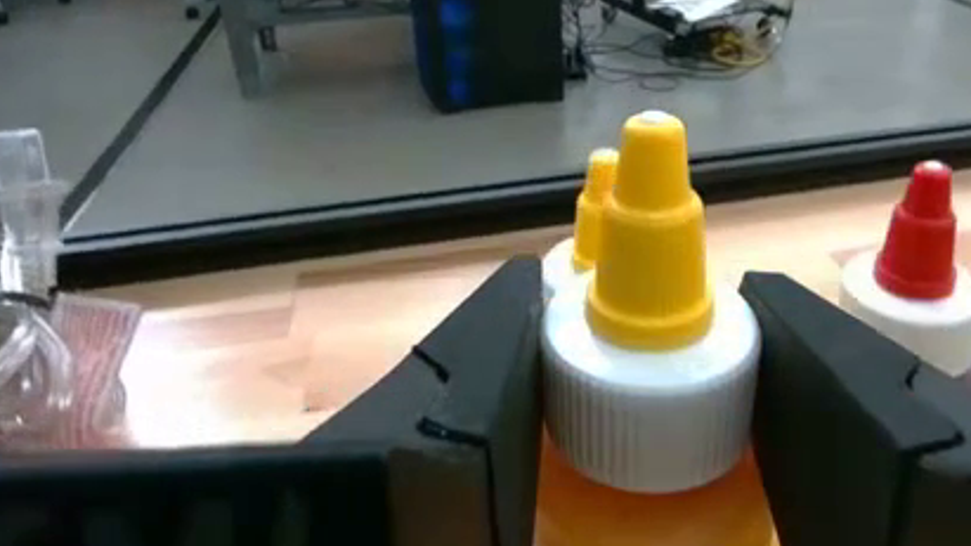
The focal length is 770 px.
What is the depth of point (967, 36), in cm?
314.6
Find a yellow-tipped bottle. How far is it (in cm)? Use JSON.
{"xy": [650, 490], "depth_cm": 8.5}
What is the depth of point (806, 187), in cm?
38.5
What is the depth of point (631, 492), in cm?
8.8
